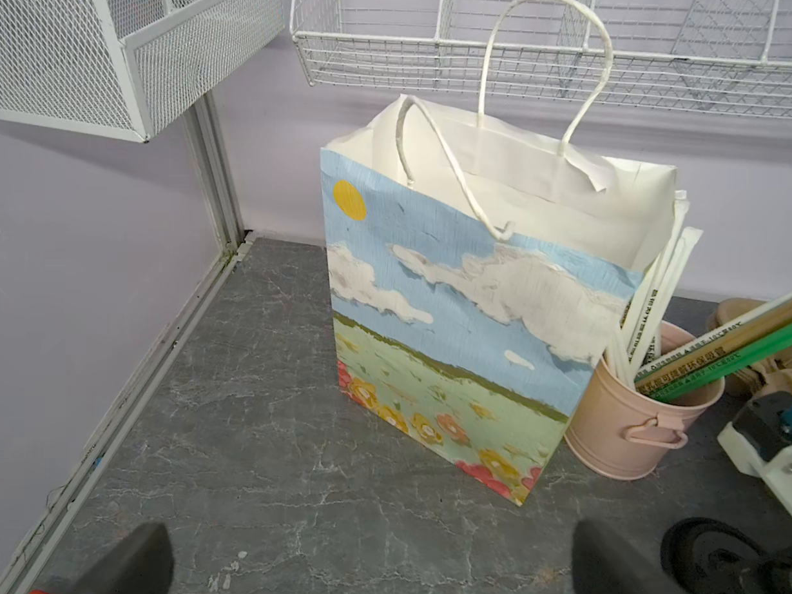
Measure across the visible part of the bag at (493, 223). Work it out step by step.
True size ≈ 20.6 cm
Endpoints: (334, 140), (630, 296)
Apparent size = sqrt((630 - 334)^2 + (296 - 140)^2) = 335 px
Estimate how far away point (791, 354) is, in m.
0.467
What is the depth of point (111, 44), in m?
0.253
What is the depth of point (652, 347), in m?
0.393
